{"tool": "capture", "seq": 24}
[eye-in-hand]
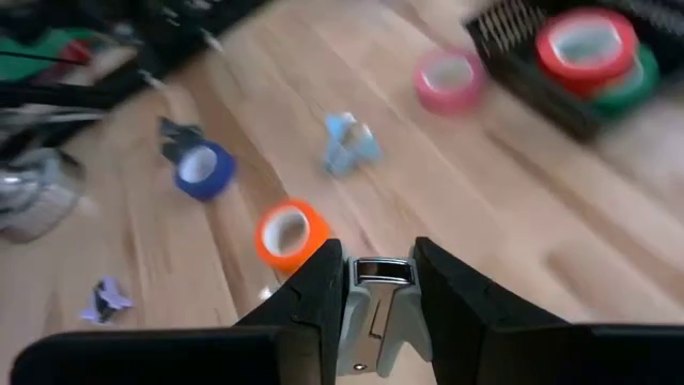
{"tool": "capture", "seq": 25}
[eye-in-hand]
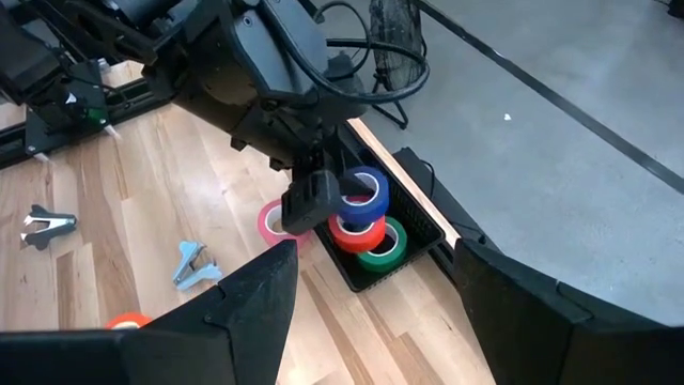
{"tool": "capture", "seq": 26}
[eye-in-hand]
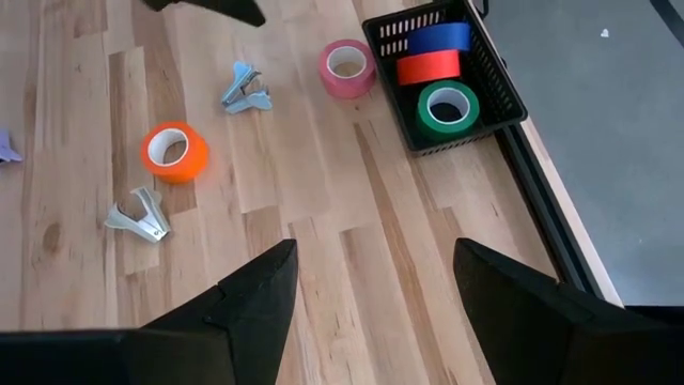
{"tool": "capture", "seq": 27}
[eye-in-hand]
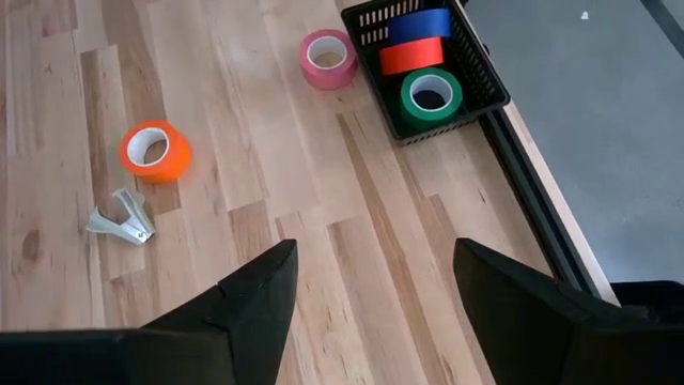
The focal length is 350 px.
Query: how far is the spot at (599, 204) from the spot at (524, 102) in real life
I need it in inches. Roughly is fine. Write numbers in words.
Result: eighteen inches
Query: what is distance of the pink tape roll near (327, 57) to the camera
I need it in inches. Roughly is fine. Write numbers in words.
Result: fifteen inches
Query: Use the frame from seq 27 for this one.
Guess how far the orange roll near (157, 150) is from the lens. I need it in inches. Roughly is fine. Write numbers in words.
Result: fifteen inches
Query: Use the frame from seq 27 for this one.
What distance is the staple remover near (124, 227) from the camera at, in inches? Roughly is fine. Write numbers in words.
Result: thirteen inches
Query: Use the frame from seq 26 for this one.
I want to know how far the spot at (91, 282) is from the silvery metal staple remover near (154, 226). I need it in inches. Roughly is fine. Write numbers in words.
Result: three inches
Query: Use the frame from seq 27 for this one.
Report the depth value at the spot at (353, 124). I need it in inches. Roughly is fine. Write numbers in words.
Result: fifteen inches
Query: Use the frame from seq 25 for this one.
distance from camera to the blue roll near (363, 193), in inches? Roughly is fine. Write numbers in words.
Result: fourteen inches
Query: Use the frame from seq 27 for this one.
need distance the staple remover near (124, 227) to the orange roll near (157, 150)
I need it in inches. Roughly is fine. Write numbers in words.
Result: four inches
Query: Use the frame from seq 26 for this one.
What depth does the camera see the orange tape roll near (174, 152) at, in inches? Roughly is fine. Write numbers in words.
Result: fifteen inches
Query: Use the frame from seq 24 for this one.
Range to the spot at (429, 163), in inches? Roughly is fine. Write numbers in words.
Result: twelve inches
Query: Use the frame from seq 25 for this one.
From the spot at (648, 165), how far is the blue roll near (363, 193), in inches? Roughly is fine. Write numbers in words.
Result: sixty-five inches
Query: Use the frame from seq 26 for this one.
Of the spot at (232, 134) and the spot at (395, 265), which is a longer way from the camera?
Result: the spot at (232, 134)
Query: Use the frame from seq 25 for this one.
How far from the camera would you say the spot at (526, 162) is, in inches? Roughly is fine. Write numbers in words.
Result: fifty-nine inches
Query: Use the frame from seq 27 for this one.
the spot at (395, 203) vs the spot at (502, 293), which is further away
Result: the spot at (395, 203)
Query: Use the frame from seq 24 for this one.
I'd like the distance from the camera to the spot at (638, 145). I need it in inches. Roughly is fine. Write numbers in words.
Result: ten inches
